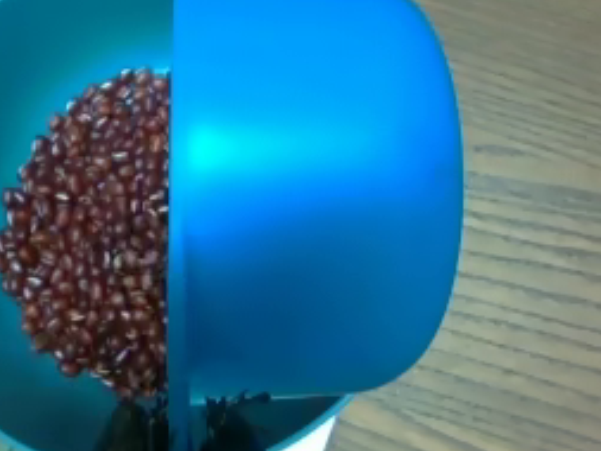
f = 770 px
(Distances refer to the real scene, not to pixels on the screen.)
**Question:** Please give distance of pixel <1, 433> from pixel <402, 404>.
**Answer:** Roughly 16.6 centimeters.

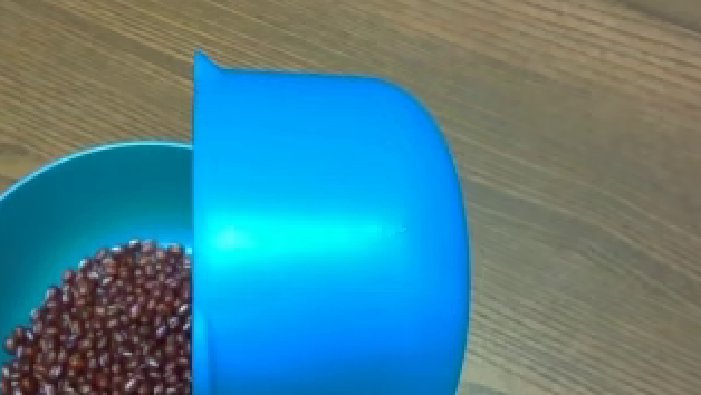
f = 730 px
**Question:** Please give distance of pixel <61, 222> from pixel <490, 291>.
**Answer:** Roughly 22.3 centimeters.

